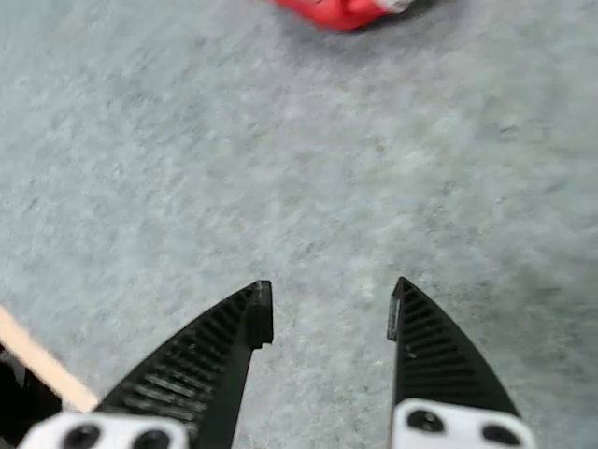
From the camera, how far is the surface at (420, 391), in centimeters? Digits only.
8.5

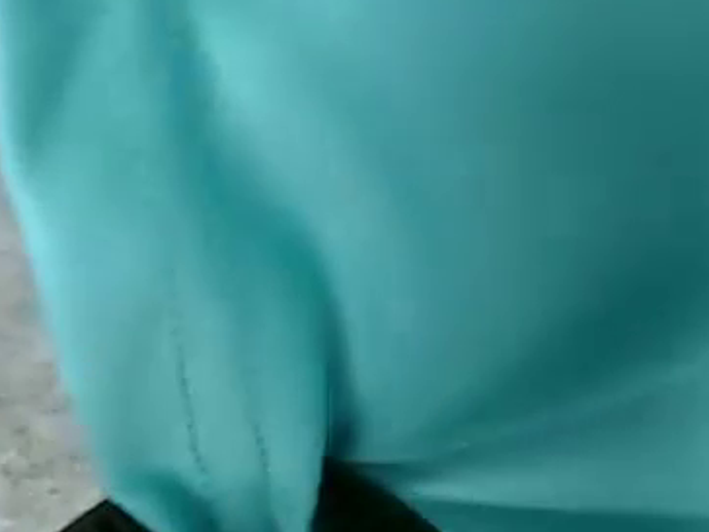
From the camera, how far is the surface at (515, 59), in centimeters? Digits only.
7.9

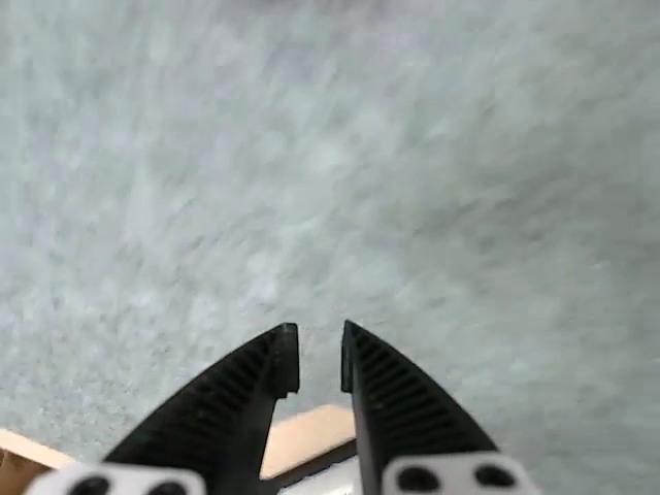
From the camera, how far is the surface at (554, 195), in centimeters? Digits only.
17.7

